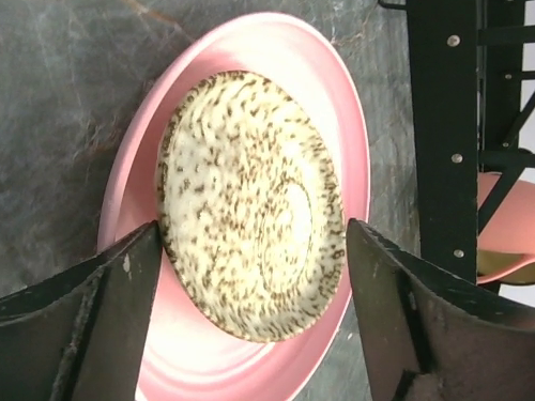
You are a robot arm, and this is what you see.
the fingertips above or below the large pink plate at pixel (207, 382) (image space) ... above
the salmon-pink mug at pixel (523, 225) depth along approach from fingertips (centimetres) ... 13
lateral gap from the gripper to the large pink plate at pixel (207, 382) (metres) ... left by 0.02
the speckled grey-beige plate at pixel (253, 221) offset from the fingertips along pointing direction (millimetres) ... 29
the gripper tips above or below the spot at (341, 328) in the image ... above
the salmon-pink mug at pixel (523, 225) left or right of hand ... right
